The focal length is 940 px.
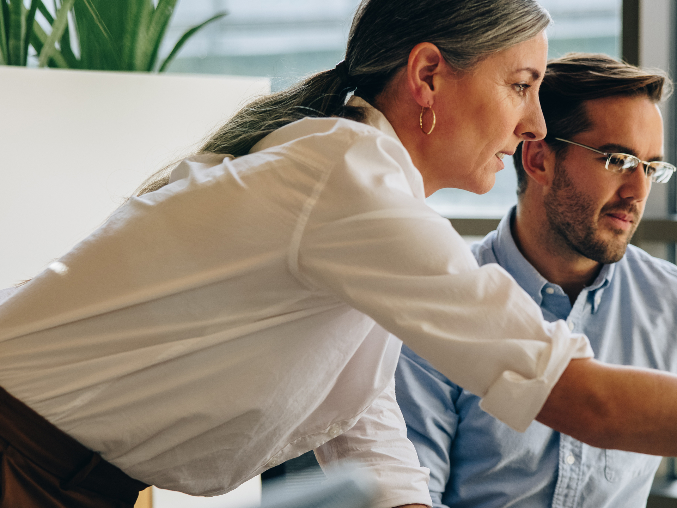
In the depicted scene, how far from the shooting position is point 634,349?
1639 millimetres

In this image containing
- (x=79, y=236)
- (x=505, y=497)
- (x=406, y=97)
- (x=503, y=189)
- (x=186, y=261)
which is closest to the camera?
(x=186, y=261)

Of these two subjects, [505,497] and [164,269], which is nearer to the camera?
[164,269]

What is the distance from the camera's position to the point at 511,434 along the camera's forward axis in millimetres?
1536

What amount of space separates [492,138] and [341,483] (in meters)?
0.62

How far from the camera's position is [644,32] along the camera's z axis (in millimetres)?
2650

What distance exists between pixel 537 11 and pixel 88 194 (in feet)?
4.62

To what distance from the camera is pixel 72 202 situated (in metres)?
2.23

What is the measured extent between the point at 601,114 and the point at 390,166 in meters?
0.91

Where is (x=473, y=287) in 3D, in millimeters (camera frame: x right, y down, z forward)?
(117, 29, 811)

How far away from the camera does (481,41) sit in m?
1.07

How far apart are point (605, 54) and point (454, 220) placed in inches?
27.5

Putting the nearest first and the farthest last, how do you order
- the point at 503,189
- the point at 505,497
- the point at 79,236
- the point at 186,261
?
1. the point at 186,261
2. the point at 505,497
3. the point at 79,236
4. the point at 503,189

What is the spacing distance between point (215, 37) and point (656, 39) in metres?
1.58

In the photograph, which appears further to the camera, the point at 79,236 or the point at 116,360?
the point at 79,236

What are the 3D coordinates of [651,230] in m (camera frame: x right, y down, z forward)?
(0.93, -0.07, 2.70)

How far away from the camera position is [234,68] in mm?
3458

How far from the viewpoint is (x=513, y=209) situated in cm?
181

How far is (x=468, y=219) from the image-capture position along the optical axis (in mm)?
2975

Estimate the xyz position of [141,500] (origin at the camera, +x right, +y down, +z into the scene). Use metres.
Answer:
(-0.47, 0.59, 2.36)

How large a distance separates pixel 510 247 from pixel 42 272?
92 centimetres

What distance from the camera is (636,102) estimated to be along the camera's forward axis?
1682 millimetres

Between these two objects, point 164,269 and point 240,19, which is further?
point 240,19
